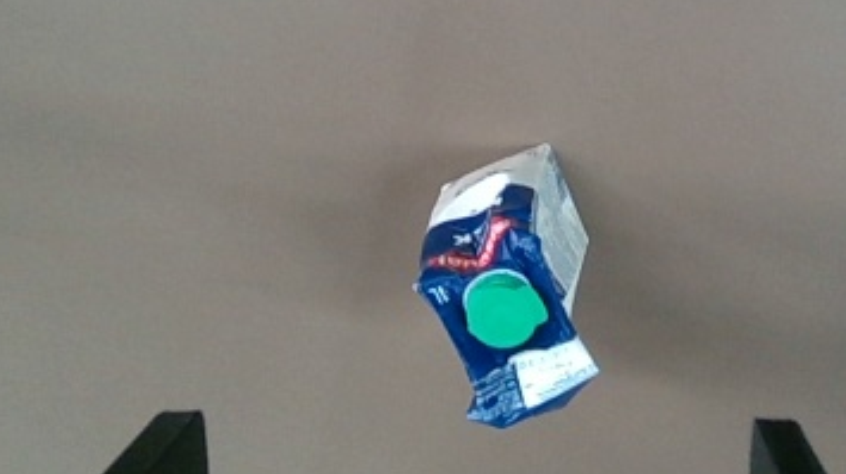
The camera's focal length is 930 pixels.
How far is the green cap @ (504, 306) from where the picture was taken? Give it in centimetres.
39.0
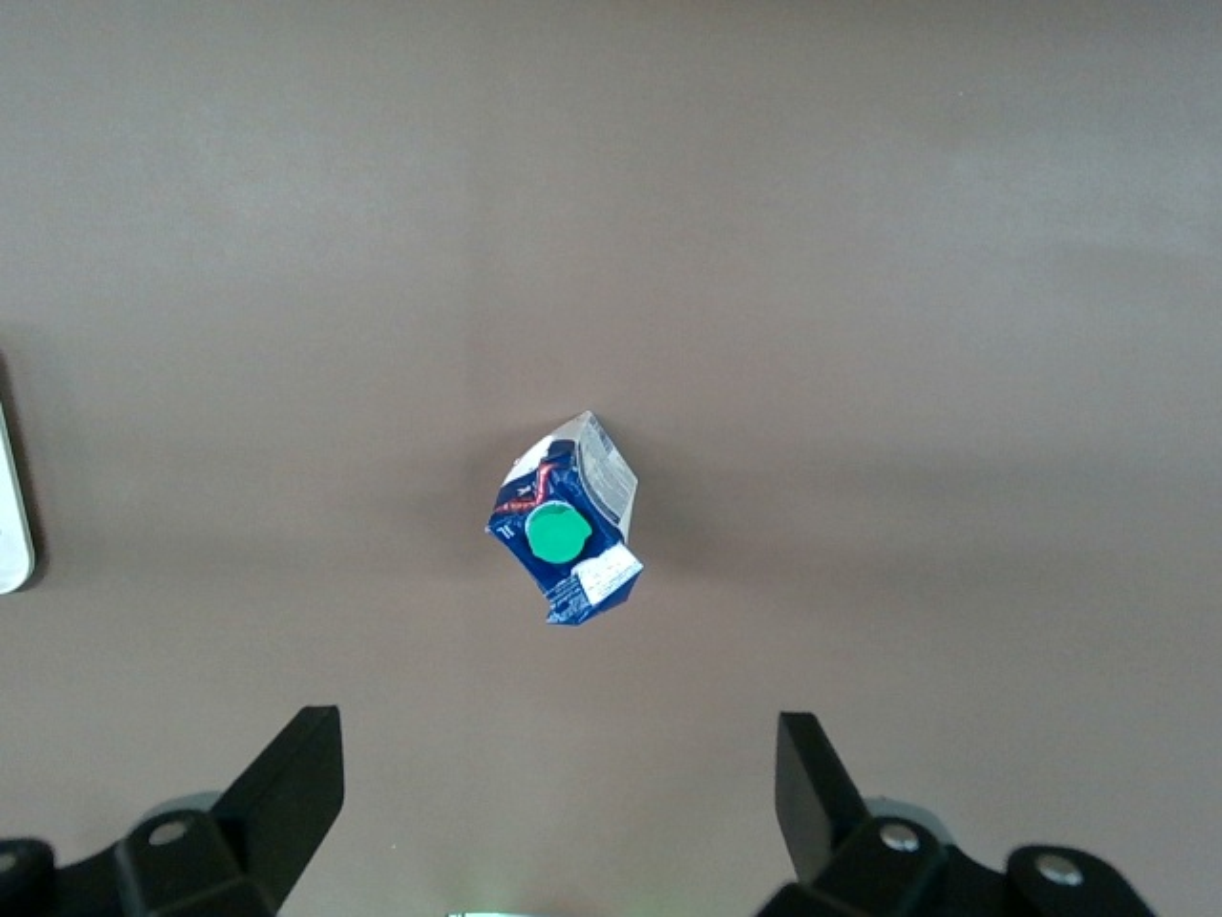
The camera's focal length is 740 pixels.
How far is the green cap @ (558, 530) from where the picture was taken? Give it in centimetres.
39.2
